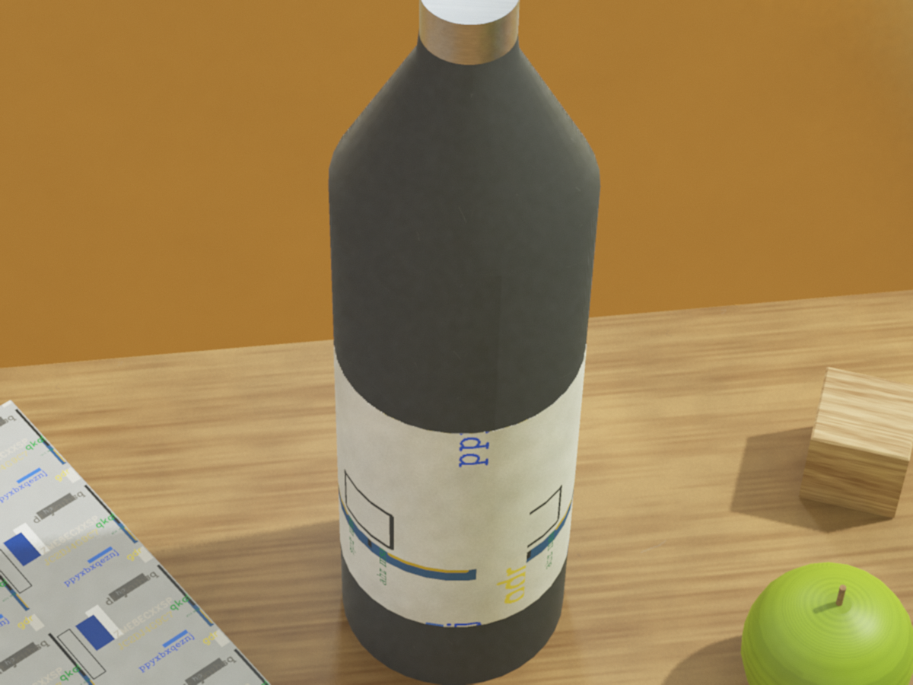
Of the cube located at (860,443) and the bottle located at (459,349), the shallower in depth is the bottle.
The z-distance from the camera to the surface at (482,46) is 70.0 centimeters.
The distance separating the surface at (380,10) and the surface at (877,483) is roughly 45.4 centimeters.
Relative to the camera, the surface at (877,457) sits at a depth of 93.9 centimeters.
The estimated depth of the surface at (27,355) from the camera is 144.9 centimeters.
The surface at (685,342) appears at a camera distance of 102.5 centimeters.
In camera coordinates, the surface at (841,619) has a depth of 86.0 centimeters.
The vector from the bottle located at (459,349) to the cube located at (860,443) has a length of 24.4 centimeters.
